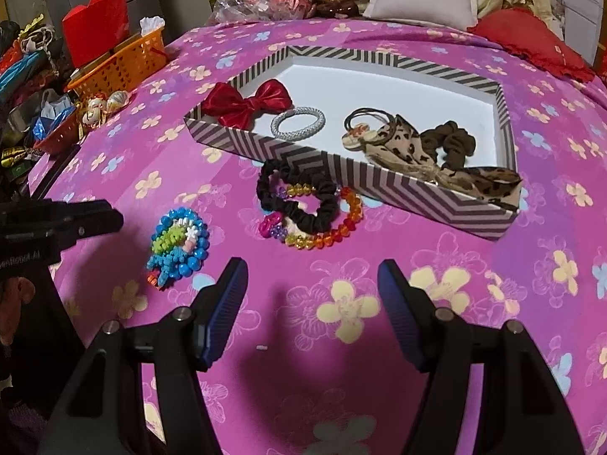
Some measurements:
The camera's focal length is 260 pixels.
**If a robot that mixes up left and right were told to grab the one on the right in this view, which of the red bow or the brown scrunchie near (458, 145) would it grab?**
the red bow

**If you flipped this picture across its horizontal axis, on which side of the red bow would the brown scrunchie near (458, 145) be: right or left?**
right

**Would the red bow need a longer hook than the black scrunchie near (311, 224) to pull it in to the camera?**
yes

